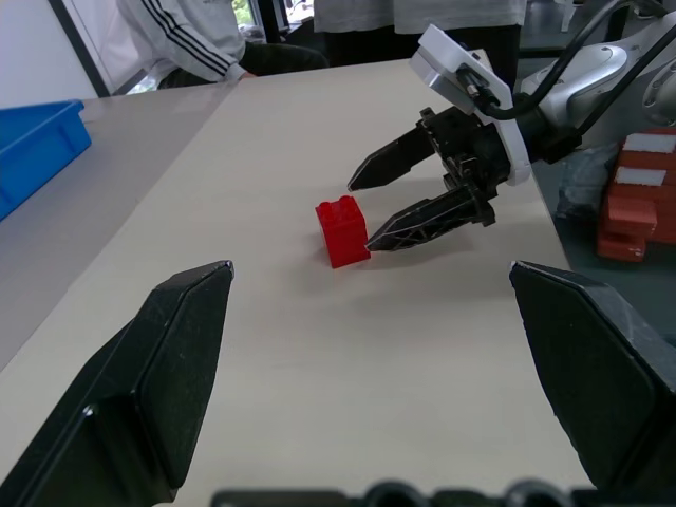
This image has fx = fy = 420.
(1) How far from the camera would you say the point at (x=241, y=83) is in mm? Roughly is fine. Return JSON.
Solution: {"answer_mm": 701}
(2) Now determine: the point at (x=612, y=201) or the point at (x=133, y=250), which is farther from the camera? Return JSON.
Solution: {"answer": "point at (x=612, y=201)"}
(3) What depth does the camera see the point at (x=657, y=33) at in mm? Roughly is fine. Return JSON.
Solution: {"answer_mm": 235}
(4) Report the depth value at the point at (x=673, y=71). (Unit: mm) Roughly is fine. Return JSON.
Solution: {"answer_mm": 229}
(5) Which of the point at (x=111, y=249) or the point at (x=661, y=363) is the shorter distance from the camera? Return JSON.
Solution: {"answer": "point at (x=661, y=363)"}
